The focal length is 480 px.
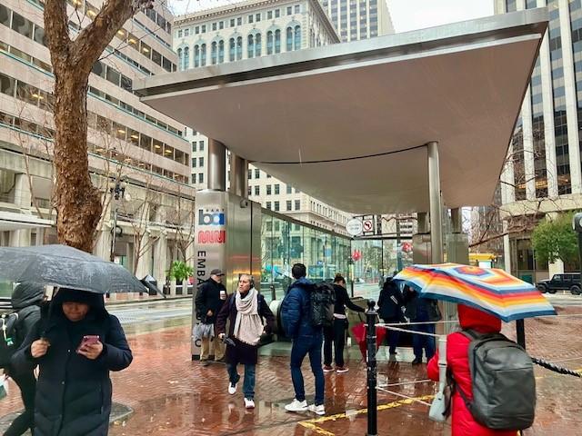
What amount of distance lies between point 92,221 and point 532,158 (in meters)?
41.0

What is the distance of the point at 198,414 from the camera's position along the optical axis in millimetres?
6098

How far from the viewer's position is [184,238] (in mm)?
50531

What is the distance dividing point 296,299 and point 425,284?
292cm

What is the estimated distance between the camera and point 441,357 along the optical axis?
322 cm

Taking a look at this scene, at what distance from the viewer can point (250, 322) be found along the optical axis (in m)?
6.44

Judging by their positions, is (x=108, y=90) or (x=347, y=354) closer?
(x=347, y=354)

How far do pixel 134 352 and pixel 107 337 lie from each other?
28.8 ft

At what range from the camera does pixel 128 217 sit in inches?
1593

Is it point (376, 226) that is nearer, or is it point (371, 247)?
point (371, 247)

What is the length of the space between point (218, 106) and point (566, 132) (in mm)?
60133

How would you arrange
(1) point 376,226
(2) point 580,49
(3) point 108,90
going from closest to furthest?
1. (1) point 376,226
2. (3) point 108,90
3. (2) point 580,49

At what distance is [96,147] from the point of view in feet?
116

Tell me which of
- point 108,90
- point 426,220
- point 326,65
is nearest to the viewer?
point 326,65

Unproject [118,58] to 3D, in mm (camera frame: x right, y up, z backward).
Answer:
(-15885, 14712, -44594)

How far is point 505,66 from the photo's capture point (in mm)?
6367

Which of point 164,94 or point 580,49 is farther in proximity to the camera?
point 580,49

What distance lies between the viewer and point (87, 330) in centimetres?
310

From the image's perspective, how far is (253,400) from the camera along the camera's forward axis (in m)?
6.48

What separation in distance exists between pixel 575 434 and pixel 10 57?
37.4 m

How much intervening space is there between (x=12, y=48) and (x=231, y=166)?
30.8m

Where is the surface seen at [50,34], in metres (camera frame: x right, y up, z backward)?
(-3.06, 2.33, -6.15)

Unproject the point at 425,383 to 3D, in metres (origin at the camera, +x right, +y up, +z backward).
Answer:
(2.18, -2.70, -7.87)
